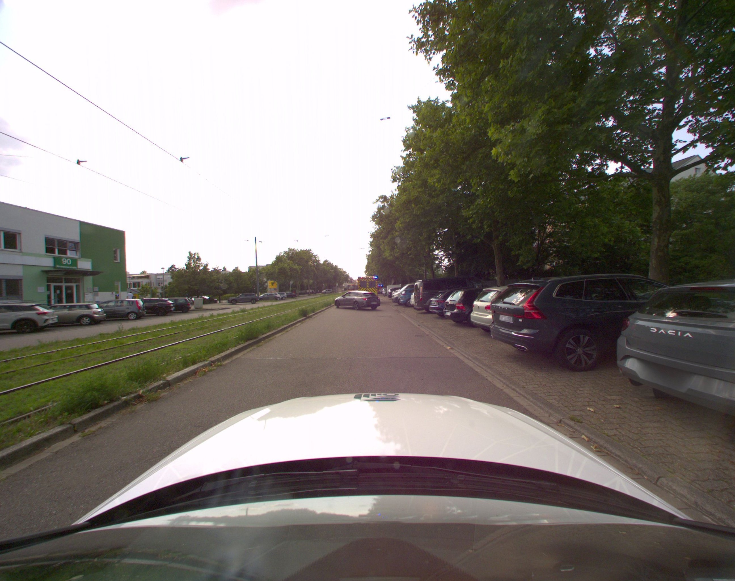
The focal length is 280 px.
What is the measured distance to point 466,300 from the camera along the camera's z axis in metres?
10.2

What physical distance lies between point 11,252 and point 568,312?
3767cm

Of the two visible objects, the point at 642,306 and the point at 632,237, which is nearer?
the point at 642,306

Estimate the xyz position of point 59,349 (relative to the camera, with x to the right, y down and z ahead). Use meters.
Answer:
(-9.22, 1.77, 8.10)

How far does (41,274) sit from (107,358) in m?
29.7

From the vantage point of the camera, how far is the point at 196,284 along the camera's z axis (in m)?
40.7

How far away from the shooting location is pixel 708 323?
8.43 ft

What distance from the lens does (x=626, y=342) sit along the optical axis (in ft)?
11.4

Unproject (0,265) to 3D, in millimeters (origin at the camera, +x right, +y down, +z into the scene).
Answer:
(-29601, -1798, 21873)

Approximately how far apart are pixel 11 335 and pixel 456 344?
69.6ft

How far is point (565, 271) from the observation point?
2406 centimetres

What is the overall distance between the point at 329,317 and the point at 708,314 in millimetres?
13886

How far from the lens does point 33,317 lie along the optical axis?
14.5m

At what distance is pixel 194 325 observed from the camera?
43.0 feet

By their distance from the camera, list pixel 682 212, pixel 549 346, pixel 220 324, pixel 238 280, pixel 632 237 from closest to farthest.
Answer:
1. pixel 549 346
2. pixel 220 324
3. pixel 632 237
4. pixel 682 212
5. pixel 238 280

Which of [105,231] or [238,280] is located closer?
[105,231]

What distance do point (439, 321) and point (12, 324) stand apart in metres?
21.4

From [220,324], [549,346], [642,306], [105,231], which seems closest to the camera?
[642,306]

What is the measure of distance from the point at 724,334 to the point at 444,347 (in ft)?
16.5

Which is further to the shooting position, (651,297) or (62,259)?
(62,259)

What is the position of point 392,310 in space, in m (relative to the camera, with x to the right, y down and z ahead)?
(1.46, 1.57, 20.35)

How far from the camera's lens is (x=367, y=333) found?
965 centimetres

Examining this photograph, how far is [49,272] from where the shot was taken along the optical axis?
2496 cm
